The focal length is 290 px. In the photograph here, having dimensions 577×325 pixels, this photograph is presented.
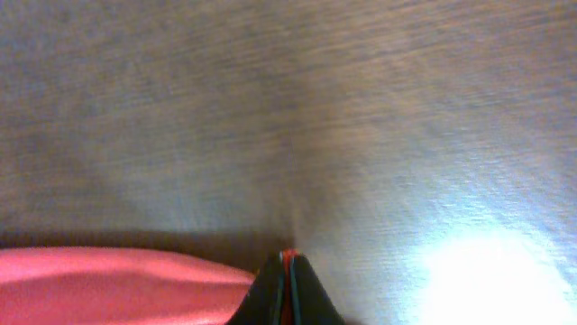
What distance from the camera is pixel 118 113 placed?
0.367 ft

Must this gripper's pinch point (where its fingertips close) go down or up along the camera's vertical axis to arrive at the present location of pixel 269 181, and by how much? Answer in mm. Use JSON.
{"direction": "up", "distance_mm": 28}

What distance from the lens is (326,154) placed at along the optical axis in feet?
0.331

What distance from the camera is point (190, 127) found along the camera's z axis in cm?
10.8

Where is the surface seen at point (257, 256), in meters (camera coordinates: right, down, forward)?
(-0.011, 0.036, 0.112)

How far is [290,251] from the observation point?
10.9 cm

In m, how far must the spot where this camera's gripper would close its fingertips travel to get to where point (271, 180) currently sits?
0.031

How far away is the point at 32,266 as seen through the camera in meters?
0.121

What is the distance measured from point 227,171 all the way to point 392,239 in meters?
0.064

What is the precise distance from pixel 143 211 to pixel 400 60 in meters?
0.110

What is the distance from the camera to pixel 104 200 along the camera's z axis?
0.394 feet

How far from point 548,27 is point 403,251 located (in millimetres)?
80

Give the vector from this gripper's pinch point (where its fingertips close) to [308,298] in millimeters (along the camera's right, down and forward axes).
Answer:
(5, -5, -31)

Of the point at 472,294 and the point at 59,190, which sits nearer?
the point at 472,294

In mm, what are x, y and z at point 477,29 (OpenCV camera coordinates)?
(57, -39, 86)

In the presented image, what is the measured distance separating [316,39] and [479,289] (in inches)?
3.96

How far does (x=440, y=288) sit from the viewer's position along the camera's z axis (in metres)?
0.102

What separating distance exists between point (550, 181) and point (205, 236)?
119 millimetres

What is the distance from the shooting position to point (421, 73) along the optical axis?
0.091 metres

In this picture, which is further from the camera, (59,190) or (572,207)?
(59,190)

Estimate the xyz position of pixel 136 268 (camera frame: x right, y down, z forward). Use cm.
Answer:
(-5.9, 4.2, 11.5)

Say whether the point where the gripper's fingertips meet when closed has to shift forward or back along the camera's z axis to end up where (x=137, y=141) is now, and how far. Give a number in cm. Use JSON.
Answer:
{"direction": "forward", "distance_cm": 1.8}

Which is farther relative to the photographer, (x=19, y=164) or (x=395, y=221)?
(x=19, y=164)

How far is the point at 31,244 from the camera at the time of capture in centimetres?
13.0
